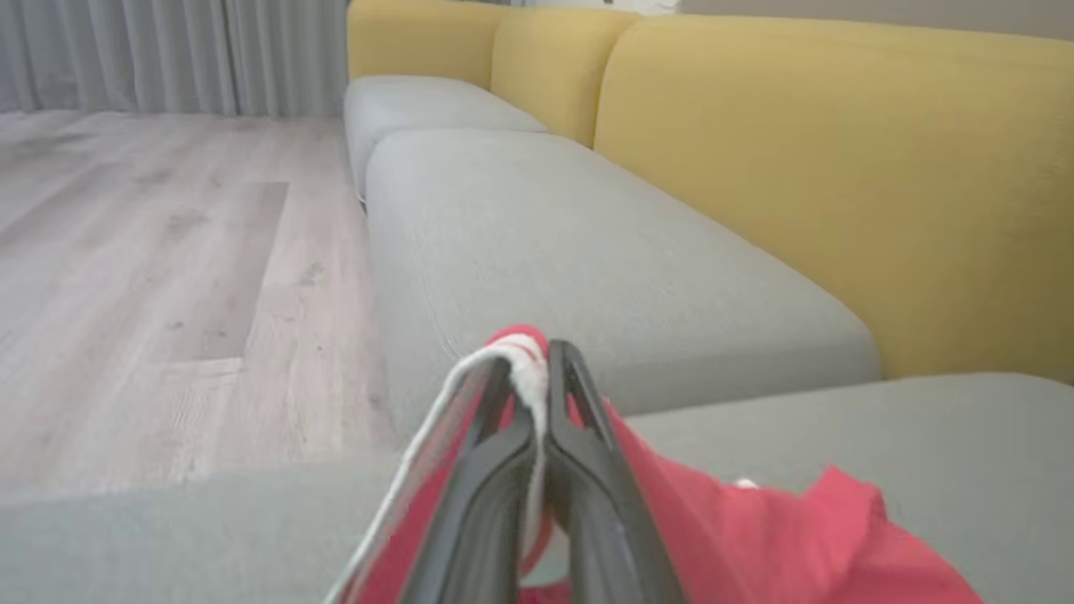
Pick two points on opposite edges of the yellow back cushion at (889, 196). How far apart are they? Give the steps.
True size ≈ 43.6 cm
Edge pixels: (878, 343), (903, 27)
Apparent size = √((903 - 878)² + (343 - 27)²) = 317 px
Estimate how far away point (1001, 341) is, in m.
0.64
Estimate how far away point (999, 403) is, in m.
0.49
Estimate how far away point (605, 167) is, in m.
1.20
